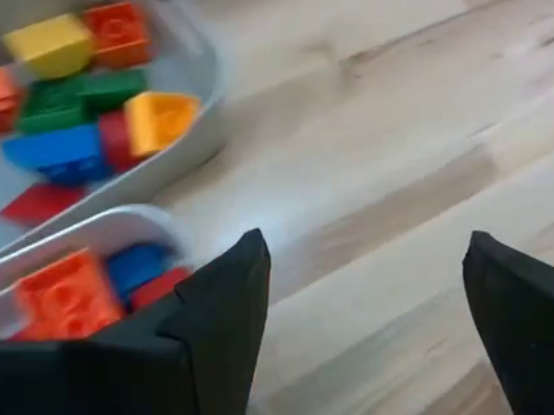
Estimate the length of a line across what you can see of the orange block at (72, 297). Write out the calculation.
Real size ≈ 3.7 cm
Edge pixels: (30, 319), (106, 281)
Size in the image = √((106 - 30)² + (319 - 281)²) = 85 px
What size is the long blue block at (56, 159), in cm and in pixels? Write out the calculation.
Real size ≈ 4.2 cm
Edge pixels: (19, 166), (100, 151)
Size in the image = √((100 - 19)² + (166 - 151)²) = 82 px
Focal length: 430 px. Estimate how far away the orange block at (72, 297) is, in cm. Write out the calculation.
Depth = focal length × real size / size in the image = 430 × 3.7 / 85 = 18.7 cm
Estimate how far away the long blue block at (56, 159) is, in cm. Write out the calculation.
Depth = focal length × real size / size in the image = 430 × 4.2 / 82 = 22.0 cm
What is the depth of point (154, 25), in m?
0.267
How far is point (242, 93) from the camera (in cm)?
29.6
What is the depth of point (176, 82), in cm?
28.1
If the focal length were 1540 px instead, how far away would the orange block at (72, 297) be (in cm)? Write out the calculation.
Depth = focal length × real size / size in the image = 1540 × 3.7 / 85 = 67.0 cm
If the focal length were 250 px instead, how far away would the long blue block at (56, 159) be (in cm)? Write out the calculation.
Depth = focal length × real size / size in the image = 250 × 4.2 / 82 = 12.8 cm
